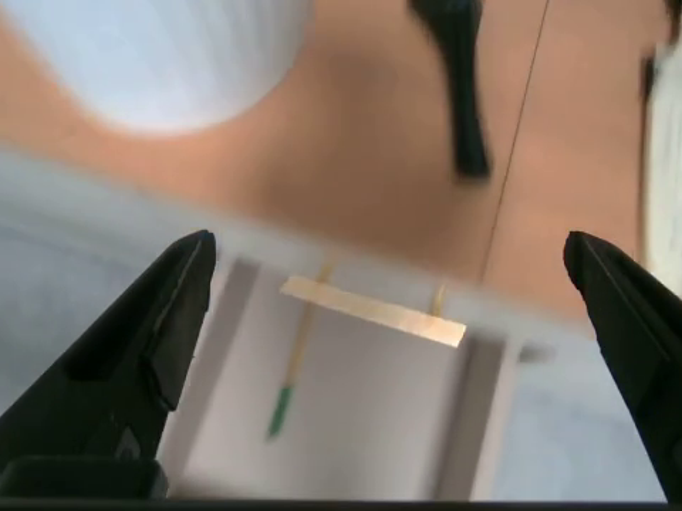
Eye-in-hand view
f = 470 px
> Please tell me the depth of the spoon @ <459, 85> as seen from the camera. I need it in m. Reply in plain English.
Relative to the camera, the spoon @ <459, 85> sits at a depth of 0.266 meters.
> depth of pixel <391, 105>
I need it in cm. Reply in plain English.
Relative to the camera, pixel <391, 105> sits at a depth of 28.3 centimeters.
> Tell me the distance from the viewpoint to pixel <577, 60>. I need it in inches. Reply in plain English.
Pixel <577, 60> lies at roughly 11.7 inches from the camera.
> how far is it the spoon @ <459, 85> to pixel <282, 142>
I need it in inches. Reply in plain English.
The distance separating the spoon @ <459, 85> and pixel <282, 142> is roughly 4.3 inches.
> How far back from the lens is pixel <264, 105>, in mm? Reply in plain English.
From the lens, pixel <264, 105> is about 279 millimeters away.
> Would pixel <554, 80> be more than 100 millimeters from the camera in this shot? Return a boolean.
true
